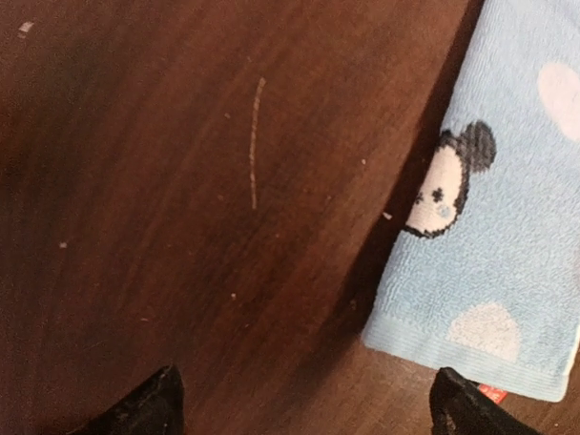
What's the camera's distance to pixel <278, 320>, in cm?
12.9
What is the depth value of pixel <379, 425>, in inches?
5.1
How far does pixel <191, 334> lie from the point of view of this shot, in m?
0.131
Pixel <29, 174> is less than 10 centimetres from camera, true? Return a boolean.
false
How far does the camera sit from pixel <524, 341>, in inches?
4.5
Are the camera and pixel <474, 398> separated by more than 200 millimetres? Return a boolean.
false
